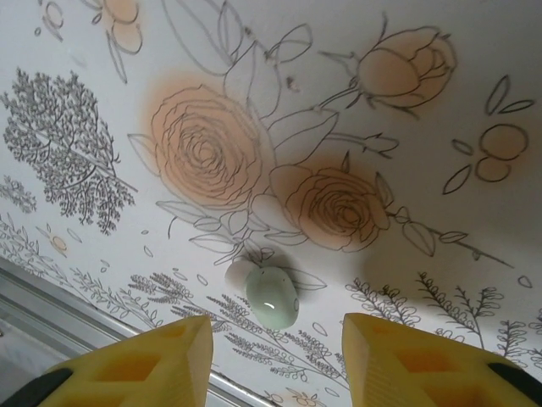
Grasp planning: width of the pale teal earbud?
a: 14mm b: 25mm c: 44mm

a

